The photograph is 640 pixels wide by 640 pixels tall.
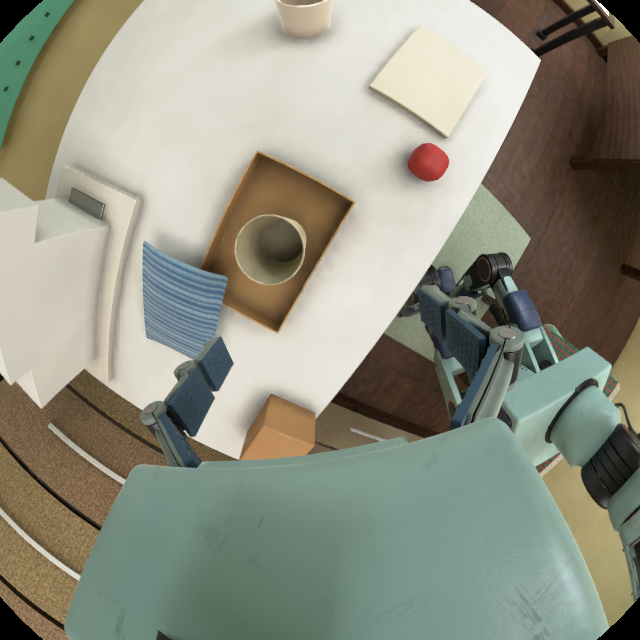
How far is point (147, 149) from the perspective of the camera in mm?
290

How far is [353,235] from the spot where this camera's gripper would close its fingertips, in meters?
0.233

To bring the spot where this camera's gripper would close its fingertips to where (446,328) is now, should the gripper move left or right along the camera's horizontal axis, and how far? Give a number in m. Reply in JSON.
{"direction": "right", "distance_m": 0.068}

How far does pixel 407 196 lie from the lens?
331 millimetres

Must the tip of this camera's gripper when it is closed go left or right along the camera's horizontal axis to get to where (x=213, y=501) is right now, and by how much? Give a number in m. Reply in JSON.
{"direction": "left", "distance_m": 0.021}

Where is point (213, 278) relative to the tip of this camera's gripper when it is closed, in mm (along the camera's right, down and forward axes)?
(-145, -62, 153)

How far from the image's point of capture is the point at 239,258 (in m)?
0.265

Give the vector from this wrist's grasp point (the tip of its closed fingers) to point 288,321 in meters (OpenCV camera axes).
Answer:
(-0.051, -0.003, 0.242)

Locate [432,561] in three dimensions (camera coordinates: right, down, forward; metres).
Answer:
(0.015, 0.033, 0.021)

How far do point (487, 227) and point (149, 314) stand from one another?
1.355 m

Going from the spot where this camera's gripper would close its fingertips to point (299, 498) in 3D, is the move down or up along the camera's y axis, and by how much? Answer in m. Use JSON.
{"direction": "down", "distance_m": 0.025}

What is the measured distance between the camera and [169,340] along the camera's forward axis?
409mm

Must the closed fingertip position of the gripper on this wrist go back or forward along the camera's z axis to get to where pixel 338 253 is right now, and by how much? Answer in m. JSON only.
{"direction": "forward", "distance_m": 0.198}

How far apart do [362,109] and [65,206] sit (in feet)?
1.763

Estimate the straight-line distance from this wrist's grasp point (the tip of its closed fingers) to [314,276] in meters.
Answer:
0.224

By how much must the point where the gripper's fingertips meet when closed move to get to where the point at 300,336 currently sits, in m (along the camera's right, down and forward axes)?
(-0.032, 0.022, 0.253)

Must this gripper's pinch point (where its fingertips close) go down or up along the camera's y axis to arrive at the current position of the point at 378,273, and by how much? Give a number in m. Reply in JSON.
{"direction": "up", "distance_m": 0.077}

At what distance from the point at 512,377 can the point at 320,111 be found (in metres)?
0.388

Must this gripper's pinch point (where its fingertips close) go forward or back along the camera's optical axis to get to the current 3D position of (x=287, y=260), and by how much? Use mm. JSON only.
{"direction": "forward", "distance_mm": 190}

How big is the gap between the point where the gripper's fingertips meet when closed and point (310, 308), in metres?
0.235
